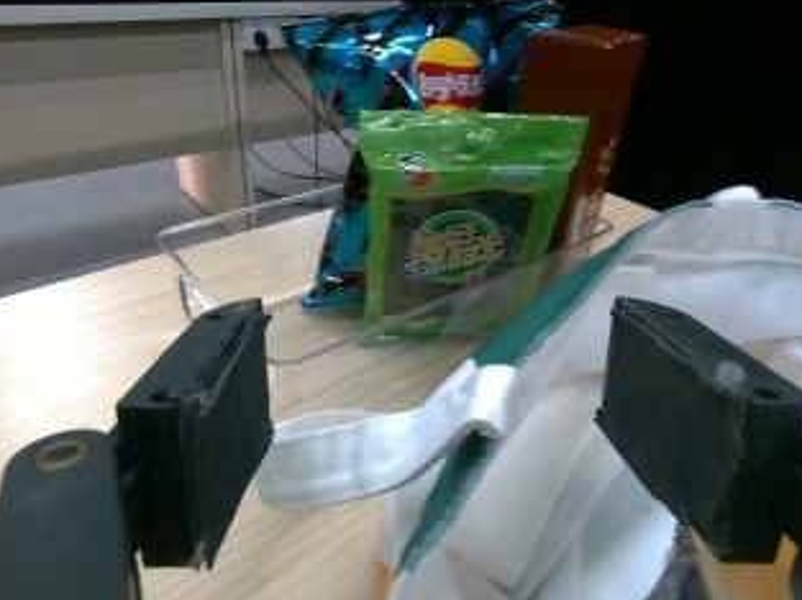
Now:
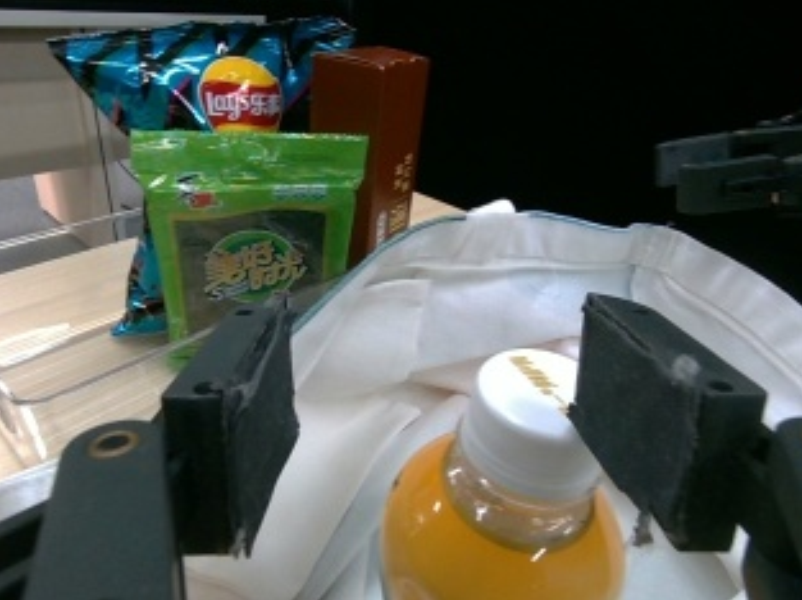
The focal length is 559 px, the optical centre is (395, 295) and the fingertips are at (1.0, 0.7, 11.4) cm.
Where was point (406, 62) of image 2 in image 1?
[627, 41]
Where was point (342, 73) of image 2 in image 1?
[561, 52]
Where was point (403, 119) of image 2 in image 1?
[615, 101]
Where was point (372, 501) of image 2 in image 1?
[584, 488]
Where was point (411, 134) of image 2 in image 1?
[618, 117]
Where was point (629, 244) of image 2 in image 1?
out of view
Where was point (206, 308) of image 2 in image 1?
[401, 286]
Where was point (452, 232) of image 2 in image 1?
[694, 218]
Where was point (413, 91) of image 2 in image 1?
[629, 71]
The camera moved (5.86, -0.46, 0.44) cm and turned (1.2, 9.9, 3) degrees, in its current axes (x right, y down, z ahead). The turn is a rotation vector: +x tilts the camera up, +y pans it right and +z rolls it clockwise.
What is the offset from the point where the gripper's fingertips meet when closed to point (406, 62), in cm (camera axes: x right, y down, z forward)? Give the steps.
In image 1: (627, 41)
Lens distortion: small
Corrected for the turn = (627, 41) rotated by (-1.2, -9.9, -3) degrees = (507, 59)
Parallax in x = 507 - 406 = 101 px
Pixels from centre = 507 - 395 = 112 px
Depth = (focal length * move right - pixels from centre * move ahead) / parallax = (559 * 5.86 - 112 * 0.44) / 101 = (3275.74 - 49.28) / 101 = 3226.46 / 101 = 31.9 cm
Right of the camera = (x - centre x) * depth / focal length = (406 - 395) * 31.9 / 559 = 0.6 cm
Down from the camera = (y - centre y) * depth / focal length = (62 - 295) * 31.9 / 559 = -13.3 cm
From the fingertips = (right, down, depth) - fingertips = (0.6, -13.3, 31.9) - (1.0, 0.7, 11.4) = (-0.4, -14.0, 20.5) cm
Would closing now pinch that exact spot? no
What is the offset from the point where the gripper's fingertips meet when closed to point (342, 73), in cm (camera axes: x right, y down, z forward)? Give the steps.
In image 1: (561, 52)
Lens distortion: small
Corrected for the turn = (561, 52) rotated by (-1.2, -9.9, -3) degrees = (447, 68)
Parallax in x = 447 - 342 = 105 px
Pixels from centre = 447 - 395 = 52 px
Depth = (focal length * move right - pixels from centre * move ahead) / parallax = (559 * 5.86 - 52 * 0.44) / 105 = (3275.74 - 22.88) / 105 = 3252.86 / 105 = 31.0 cm
Right of the camera = (x - centre x) * depth / focal length = (342 - 395) * 31.0 / 559 = -2.9 cm
Down from the camera = (y - centre y) * depth / focal length = (73 - 295) * 31.0 / 559 = -12.3 cm
From the fingertips = (right, down, depth) - fingertips = (-2.9, -12.3, 31.0) - (1.0, 0.7, 11.4) = (-3.9, -13.0, 19.6) cm
Would closing now pinch that exact spot? no
